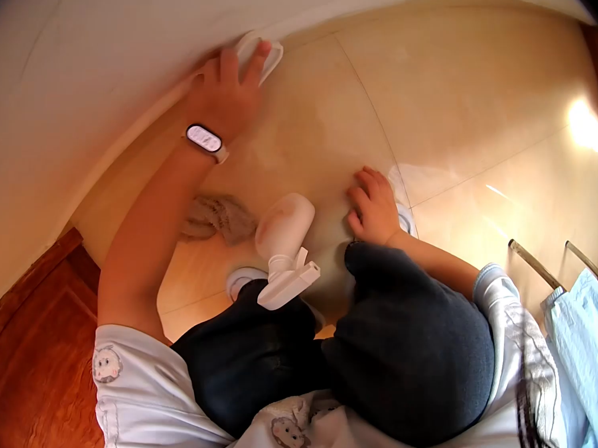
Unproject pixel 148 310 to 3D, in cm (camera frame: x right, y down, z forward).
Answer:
(-14.8, 8.5, 19.7)

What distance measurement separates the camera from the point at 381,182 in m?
0.397

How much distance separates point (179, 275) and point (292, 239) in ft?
2.112

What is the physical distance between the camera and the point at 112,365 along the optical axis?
126 millimetres

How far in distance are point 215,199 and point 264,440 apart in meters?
0.378

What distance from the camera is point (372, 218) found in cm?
38.7

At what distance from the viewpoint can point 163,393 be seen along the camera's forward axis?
5.06 inches

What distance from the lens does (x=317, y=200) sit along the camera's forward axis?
45.6cm

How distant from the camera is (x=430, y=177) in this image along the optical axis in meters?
0.428

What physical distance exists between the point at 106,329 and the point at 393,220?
0.421 meters

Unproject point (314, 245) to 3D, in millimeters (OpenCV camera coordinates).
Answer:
(31, 42, 489)

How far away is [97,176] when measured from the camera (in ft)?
1.004

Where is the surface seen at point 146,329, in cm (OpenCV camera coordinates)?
(-14.5, 10.0, 18.4)

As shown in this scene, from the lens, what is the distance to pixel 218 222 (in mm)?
412

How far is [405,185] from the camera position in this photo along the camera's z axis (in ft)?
1.421
